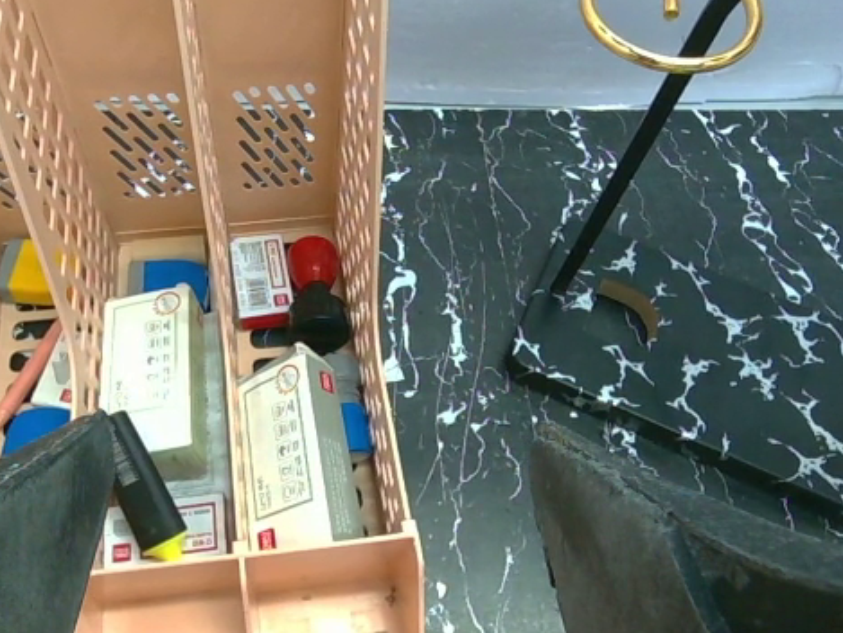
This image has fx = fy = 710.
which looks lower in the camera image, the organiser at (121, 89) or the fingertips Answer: the fingertips
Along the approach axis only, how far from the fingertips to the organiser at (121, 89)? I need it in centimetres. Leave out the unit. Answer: 28.5
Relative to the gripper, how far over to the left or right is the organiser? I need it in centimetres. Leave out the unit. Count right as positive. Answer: -11.6
